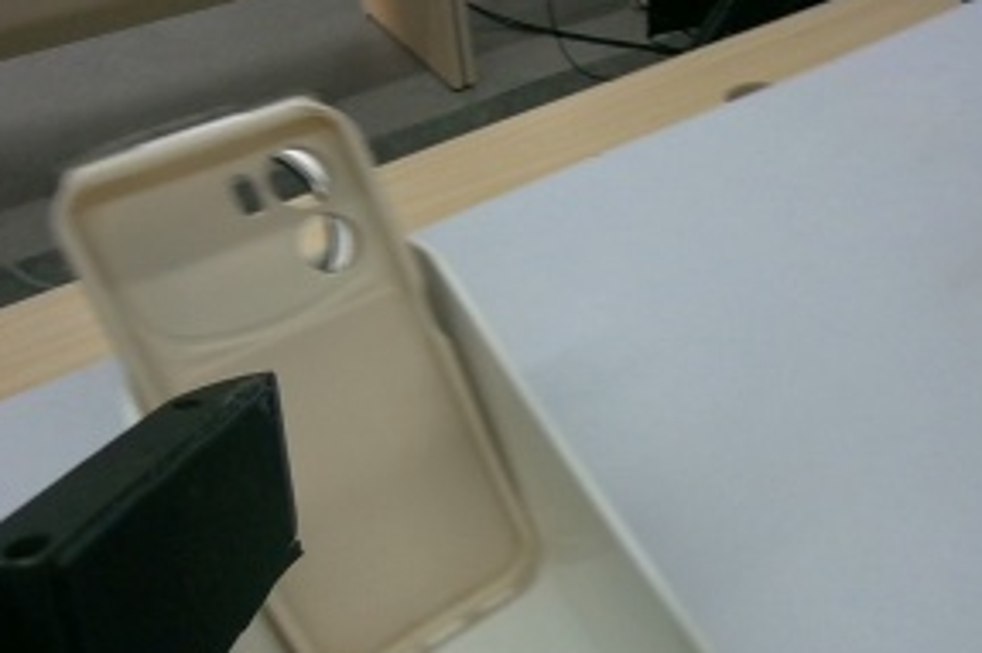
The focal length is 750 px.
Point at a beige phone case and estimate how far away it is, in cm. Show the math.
Pixel: (230, 244)
Endpoints: (181, 130), (427, 645)
Size in the image = sqrt((427 - 181)^2 + (645 - 130)^2) = 571 px
Actual size: about 17.7 cm
Distance = focal length * actual size / size in the image = 750 * 17.7 / 571 = 23.2 cm
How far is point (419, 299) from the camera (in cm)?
23.8
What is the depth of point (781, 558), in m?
0.270
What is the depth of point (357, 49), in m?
1.996
